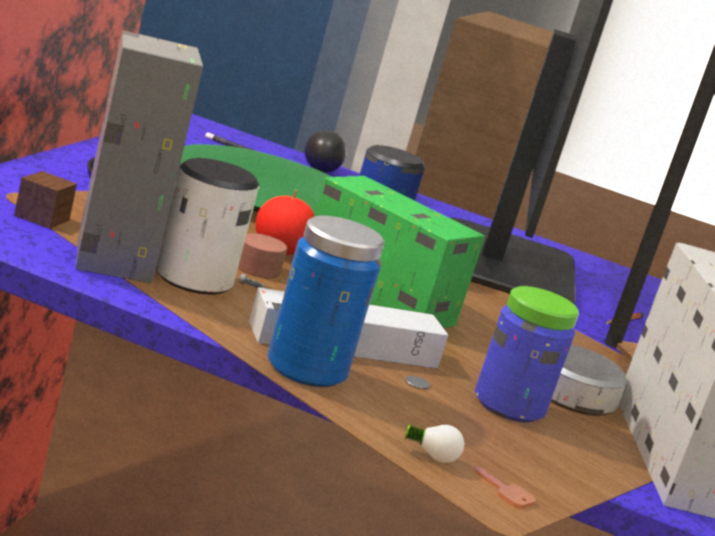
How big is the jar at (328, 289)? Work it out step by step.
Physical size ~ 13.9 cm
Opposite edges: (302, 383), (349, 220)
Apparent size = sqrt((349 - 302)**2 + (383 - 220)**2) = 170 px
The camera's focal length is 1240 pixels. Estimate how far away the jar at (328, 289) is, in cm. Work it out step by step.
Depth = focal length * physical size / apparent size = 1240 * 13.9 / 170 = 101.4 cm
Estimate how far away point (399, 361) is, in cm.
111.8
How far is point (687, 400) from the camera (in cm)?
100.0
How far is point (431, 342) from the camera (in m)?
1.118
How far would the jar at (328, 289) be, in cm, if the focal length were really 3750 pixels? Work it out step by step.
Depth = focal length * physical size / apparent size = 3750 * 13.9 / 170 = 306.6 cm
